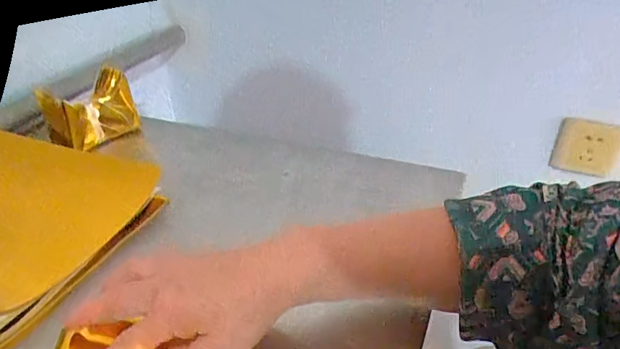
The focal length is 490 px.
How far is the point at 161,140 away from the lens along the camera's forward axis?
0.631 m

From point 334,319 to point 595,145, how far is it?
55.4cm

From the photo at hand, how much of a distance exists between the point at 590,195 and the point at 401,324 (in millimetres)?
166

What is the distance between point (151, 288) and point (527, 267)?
25.4 centimetres

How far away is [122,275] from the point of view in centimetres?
36.6

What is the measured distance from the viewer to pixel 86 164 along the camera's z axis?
537mm

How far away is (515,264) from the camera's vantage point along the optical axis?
1.040 feet

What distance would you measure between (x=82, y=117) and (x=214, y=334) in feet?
1.254

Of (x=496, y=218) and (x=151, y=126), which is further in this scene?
(x=151, y=126)

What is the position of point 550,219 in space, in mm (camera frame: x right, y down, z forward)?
(158, 30, 321)

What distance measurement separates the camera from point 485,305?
33.3 cm

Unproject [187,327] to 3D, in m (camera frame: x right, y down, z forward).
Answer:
(-0.080, 0.099, 0.316)

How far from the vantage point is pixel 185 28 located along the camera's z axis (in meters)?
0.801

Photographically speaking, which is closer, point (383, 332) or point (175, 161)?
point (383, 332)

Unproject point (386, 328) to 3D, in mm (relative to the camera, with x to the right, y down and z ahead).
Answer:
(61, 122, 388)

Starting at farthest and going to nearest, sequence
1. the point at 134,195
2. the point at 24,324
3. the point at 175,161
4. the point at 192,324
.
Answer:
the point at 175,161, the point at 134,195, the point at 24,324, the point at 192,324

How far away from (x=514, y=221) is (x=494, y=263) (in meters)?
0.031

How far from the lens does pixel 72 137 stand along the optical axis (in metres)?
0.573

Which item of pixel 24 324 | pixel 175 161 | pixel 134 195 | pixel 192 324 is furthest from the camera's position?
pixel 175 161

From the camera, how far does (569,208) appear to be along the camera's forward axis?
0.322m

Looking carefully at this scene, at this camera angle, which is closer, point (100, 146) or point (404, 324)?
point (404, 324)

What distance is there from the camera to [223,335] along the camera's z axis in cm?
31.2

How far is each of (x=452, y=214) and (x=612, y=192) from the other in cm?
10.0
